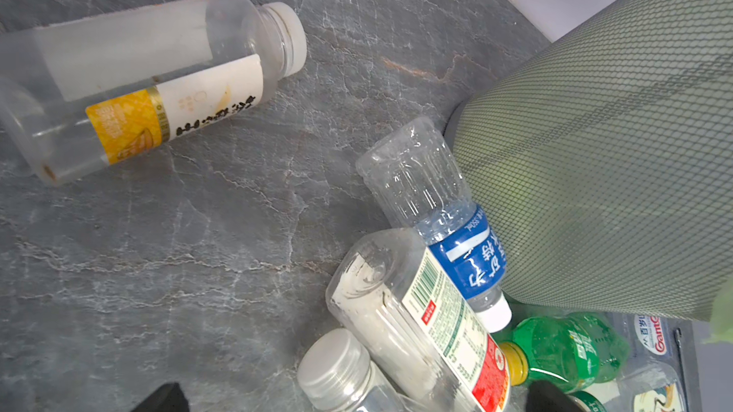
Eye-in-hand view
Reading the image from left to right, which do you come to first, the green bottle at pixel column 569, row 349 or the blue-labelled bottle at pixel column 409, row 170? The blue-labelled bottle.
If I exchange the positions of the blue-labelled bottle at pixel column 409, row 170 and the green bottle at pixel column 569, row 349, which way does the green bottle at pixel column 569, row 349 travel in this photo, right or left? Left.
